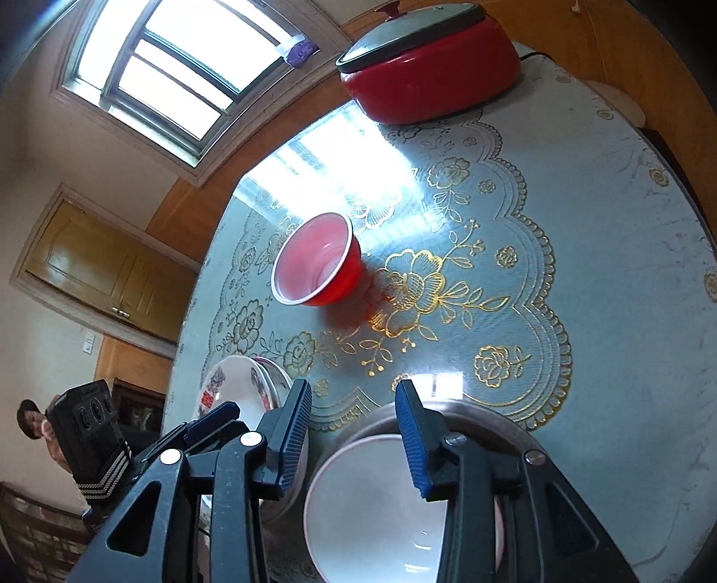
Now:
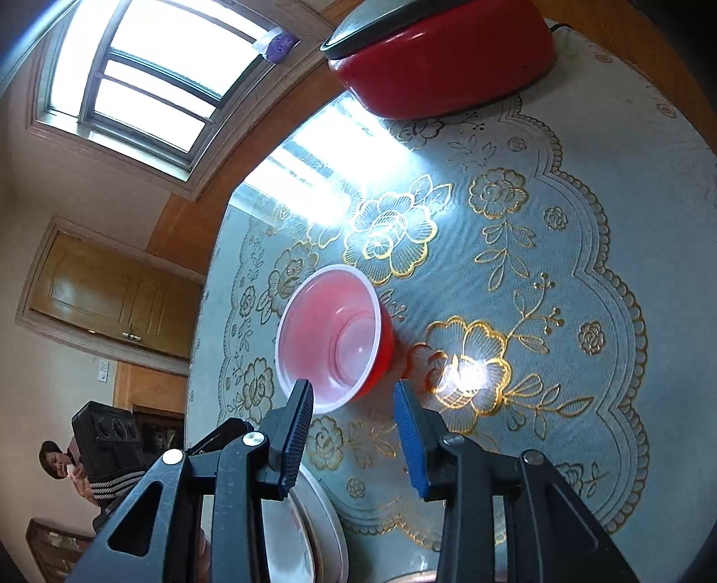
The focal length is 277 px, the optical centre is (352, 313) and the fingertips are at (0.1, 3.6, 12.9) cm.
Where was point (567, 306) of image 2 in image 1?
[488, 238]
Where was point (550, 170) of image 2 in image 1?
[490, 157]
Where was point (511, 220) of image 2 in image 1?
[454, 189]
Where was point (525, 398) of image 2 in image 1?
[455, 299]
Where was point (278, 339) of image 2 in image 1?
[272, 275]
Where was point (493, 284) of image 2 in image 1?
[436, 228]
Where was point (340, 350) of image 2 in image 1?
[321, 277]
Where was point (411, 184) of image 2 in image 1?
[389, 169]
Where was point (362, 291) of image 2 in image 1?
[344, 231]
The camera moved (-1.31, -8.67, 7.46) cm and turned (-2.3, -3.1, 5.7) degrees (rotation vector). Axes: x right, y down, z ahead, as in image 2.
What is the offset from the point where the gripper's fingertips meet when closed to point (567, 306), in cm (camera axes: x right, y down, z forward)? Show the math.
Same point in image 1: (488, 238)
Lens distortion: too large to triangulate
Depth by eye ≈ 14.3 cm
Right of the camera ≈ 14.3 cm
Down from the camera ≈ -0.5 cm
Offset = (right, down, depth) − fingertips = (14.3, -0.5, 14.3) − (0.1, 3.6, 12.9) = (14.2, -4.1, 1.4) cm
Is that point where the fingertips would close? no
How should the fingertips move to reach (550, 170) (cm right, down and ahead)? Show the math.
Same point in image 1: (490, 157)
Lens distortion: too large to triangulate
Depth by eye ≈ 16.4 cm
Right of the camera ≈ 16.7 cm
Down from the camera ≈ -12.0 cm
Offset = (right, down, depth) − fingertips = (16.7, -12.0, 16.4) − (0.1, 3.6, 12.9) = (16.6, -15.6, 3.5) cm
Is that point where the fingertips would close? no
